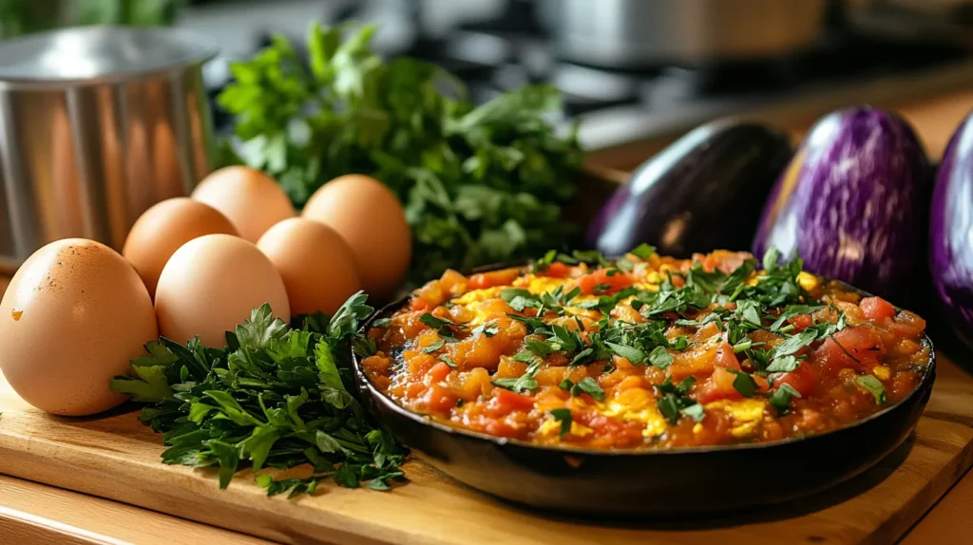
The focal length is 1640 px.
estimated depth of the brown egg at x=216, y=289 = 65.1cm
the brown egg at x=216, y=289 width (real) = 4.4cm
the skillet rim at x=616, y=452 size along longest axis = 19.9cm
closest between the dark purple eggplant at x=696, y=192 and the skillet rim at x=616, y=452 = The skillet rim
